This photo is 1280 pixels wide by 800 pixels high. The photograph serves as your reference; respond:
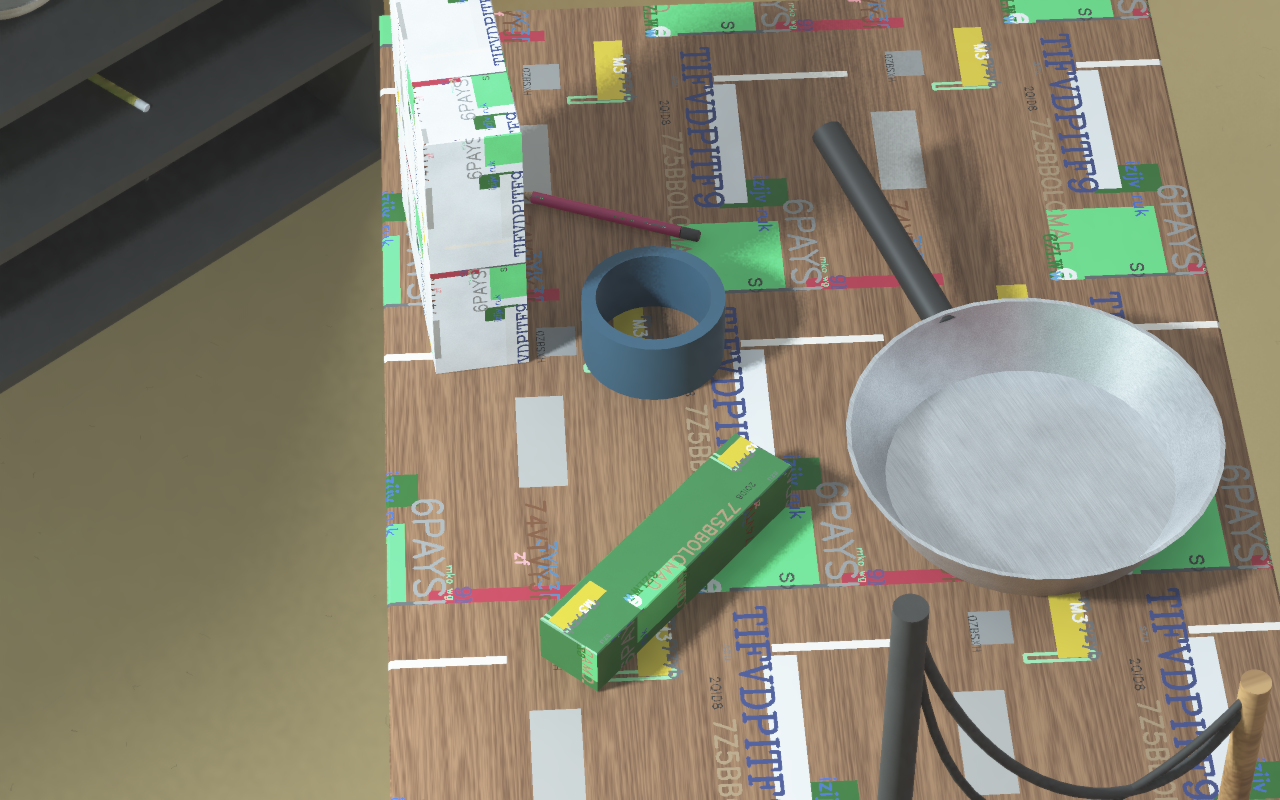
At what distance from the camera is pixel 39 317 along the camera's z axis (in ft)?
12.321

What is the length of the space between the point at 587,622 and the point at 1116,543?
34.7 cm

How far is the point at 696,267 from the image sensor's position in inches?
97.36

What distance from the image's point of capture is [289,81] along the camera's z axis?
3754mm

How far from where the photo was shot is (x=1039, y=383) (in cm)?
246.2

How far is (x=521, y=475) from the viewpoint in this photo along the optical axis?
95.02 inches

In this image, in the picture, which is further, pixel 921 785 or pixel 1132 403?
pixel 1132 403

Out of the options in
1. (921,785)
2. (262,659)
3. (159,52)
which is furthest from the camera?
(159,52)

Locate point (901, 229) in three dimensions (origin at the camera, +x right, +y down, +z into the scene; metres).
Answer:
(0.173, -0.113, 2.485)

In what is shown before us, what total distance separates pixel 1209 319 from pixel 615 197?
1.359 feet

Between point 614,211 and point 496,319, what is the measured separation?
16.1cm

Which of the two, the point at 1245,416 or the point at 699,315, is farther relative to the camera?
the point at 1245,416

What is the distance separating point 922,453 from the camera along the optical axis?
7.943 ft

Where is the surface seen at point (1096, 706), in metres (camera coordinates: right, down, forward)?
(0.278, 0.187, 2.287)

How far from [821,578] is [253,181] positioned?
165.1 cm

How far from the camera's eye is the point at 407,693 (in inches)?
90.30

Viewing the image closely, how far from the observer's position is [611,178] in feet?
8.525

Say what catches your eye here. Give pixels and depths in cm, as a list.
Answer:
- pan (1023, 426): 243.7 cm
